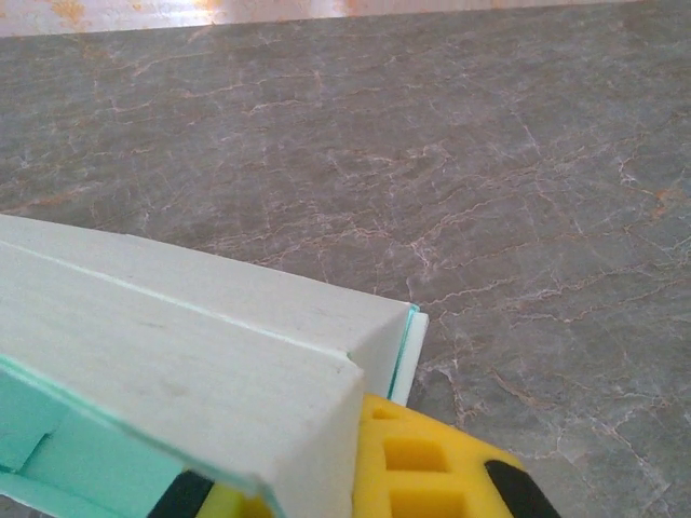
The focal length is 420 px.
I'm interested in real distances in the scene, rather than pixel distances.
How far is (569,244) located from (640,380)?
0.255ft

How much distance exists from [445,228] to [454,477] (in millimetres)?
195

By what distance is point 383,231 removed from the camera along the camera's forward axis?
9.73 inches

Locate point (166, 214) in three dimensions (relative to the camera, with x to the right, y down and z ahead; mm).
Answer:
(-116, -26, 267)

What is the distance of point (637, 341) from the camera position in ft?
0.642

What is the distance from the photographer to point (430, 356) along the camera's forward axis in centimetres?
19.8

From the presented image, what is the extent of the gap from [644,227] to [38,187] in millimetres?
389

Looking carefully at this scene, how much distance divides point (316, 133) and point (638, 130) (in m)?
0.223

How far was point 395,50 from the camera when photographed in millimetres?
373

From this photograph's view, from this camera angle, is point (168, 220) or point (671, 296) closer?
point (671, 296)

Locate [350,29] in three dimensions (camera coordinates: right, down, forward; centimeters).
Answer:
(0.1, -21.7, 40.3)

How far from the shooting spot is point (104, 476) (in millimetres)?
167

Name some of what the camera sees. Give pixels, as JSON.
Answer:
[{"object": "box", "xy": [162, 356]}]

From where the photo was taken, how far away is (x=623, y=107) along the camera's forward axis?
0.303 m

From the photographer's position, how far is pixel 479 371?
0.192m

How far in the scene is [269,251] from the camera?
0.797 ft

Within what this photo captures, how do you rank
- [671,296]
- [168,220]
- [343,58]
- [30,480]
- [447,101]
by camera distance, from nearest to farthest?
[30,480] < [671,296] < [168,220] < [447,101] < [343,58]

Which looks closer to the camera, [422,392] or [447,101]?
[422,392]
